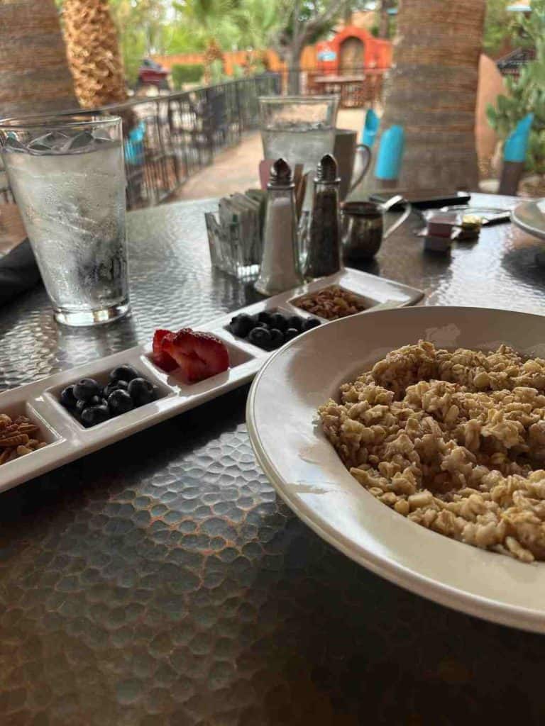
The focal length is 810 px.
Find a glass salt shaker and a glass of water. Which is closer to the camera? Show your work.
Glass salt shaker: pixel (279, 235), depth ~ 69.2 cm
Glass of water: pixel (298, 127), depth ~ 80.8 cm
Compare the depths: 69.2 < 80.8
Closer: glass salt shaker
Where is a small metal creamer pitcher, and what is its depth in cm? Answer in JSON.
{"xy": [367, 227], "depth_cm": 77.2}
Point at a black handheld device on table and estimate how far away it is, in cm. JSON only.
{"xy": [423, 198], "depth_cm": 93.2}
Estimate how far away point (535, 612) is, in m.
0.37
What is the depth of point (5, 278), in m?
0.70
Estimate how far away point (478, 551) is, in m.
0.40
